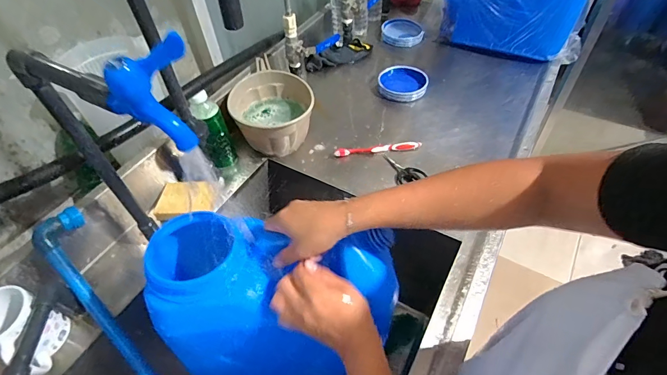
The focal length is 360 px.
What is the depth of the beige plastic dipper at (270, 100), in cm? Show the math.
Endpoints: (234, 86), (305, 140)
True span: about 19.4 cm
Apparent span = sqrt((305 - 234)^2 + (140 - 86)^2) = 89 px
Distance from the camera = focal length * true span / apparent span = 360 * 19.4 / 89 = 78.5 cm
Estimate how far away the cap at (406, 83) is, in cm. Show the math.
Endpoints: (377, 83), (428, 83)
True span: about 12.8 cm
Apparent span = 428 - 377 = 51 px
Distance from the camera = focal length * true span / apparent span = 360 * 12.8 / 51 = 90.4 cm
